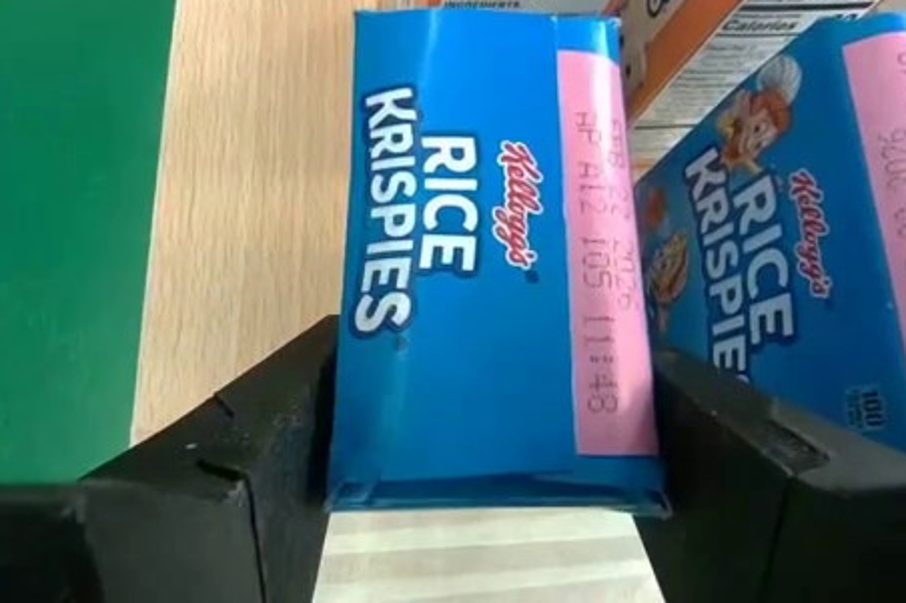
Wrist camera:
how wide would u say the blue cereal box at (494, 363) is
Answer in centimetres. 3.9 centimetres
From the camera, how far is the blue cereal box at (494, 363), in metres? 0.080 metres
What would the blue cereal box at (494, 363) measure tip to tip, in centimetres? 6.8 centimetres
